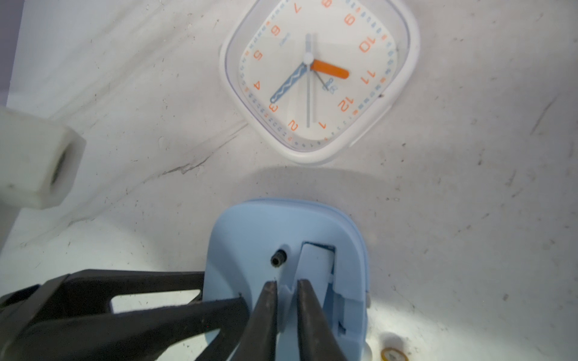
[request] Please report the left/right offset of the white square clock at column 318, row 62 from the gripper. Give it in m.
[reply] 0.017 m to the right
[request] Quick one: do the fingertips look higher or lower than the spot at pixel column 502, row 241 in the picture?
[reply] lower
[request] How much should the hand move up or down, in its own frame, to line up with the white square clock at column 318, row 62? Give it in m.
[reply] 0.090 m up
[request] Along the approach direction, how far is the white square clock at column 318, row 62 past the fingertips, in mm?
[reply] approximately 63 mm
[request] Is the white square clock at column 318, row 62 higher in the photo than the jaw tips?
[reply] yes
